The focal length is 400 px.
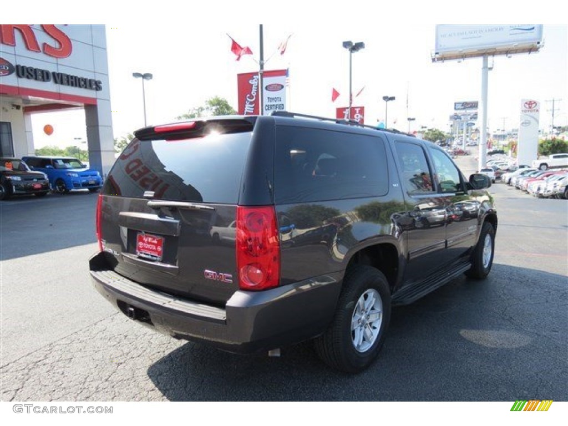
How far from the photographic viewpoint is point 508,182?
3272 centimetres

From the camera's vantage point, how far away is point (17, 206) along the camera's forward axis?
1452cm

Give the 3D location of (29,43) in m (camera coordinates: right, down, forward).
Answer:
(-11.91, -7.92, 18.69)

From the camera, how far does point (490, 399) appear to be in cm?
278

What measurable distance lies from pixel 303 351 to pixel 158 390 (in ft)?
4.06

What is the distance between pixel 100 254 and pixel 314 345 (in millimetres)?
2000

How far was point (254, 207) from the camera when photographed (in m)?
2.39

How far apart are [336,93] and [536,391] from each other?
1928 cm

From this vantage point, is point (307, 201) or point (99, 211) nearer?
point (307, 201)

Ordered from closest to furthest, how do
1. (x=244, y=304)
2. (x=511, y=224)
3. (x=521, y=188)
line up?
(x=244, y=304)
(x=511, y=224)
(x=521, y=188)

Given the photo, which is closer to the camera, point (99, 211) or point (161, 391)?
point (161, 391)

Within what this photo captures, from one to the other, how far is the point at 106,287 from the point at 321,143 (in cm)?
200

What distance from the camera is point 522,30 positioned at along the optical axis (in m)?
41.7

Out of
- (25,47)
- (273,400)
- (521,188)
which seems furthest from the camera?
(521,188)

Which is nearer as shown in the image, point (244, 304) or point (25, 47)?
point (244, 304)

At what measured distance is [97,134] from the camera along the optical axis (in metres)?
22.8

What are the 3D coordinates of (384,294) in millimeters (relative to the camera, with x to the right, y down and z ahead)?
(839, 682, 3334)

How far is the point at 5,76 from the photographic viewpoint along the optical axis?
17688 millimetres

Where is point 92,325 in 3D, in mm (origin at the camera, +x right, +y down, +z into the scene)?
(-1915, 1131, 4008)

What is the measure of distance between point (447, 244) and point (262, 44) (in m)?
10.2

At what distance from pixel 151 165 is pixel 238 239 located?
1145 millimetres

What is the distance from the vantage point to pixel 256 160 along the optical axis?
2492 mm

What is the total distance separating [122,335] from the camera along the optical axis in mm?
3807
